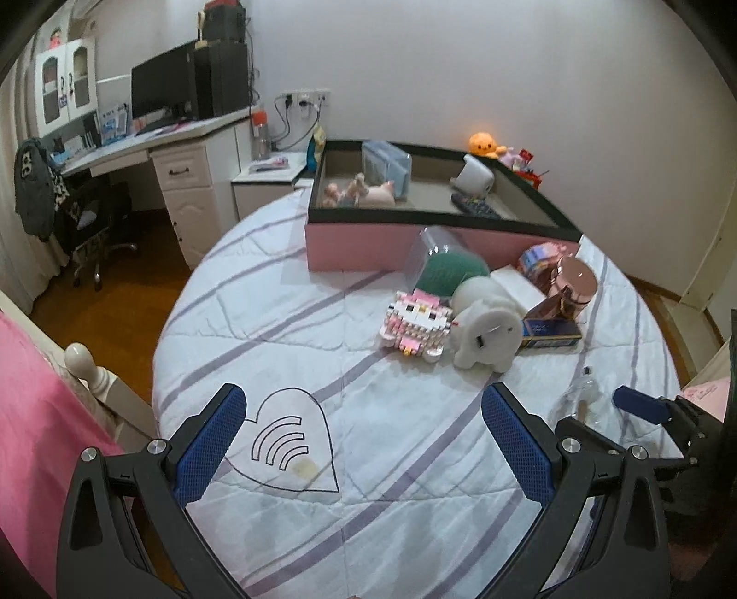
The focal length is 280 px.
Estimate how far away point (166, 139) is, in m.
0.784
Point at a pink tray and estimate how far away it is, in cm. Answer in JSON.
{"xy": [369, 244], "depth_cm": 22.7}
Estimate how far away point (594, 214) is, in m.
1.264
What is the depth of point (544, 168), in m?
1.178
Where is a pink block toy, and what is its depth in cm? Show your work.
Position in the image: (417, 323)
Endpoints: (385, 315), (448, 334)
Apparent size = sqrt((448 - 385)^2 + (334 - 315)^2) = 66 px
Physical size ≈ 4.2 cm
Distance from the camera = focal length * physical size / apparent size = 280 * 4.2 / 66 = 17.8 cm
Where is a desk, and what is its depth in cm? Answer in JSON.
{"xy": [152, 152], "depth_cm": 81.7}
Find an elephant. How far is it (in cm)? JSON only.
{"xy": [484, 332], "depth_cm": 16.1}
